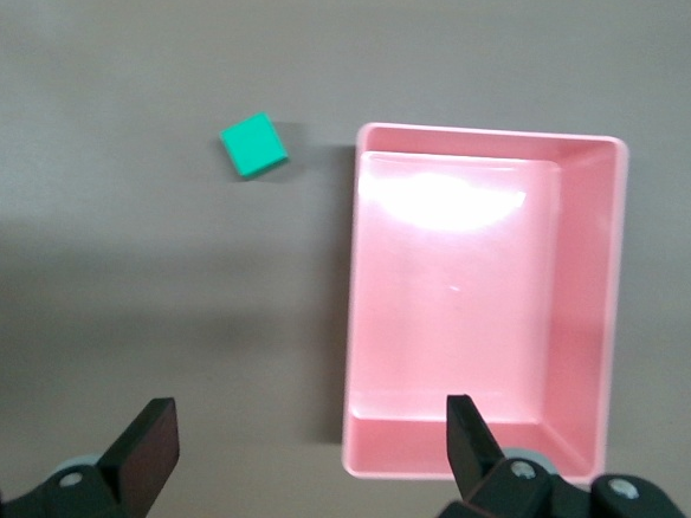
<question>For alignment with the pink tray @ (488, 231), how should the TCP move sideways and vertically in the tool frame?
(A) 17.5 cm to the left / 2.5 cm up (B) 17.5 cm to the right / 2.5 cm down (C) 17.5 cm to the right / 2.5 cm up (D) 17.5 cm to the left / 2.5 cm down</question>
<answer>(C)</answer>
<question>Are my finger tips less than 20 cm off from the green cube @ (253, 146)?
(A) Yes (B) No</question>
<answer>(B)</answer>
<question>How far ahead of the fingertips is the pink tray @ (488, 231), measured along the gripper's pointing direction?
(A) 18.9 cm (B) 34.7 cm</question>
<answer>(B)</answer>
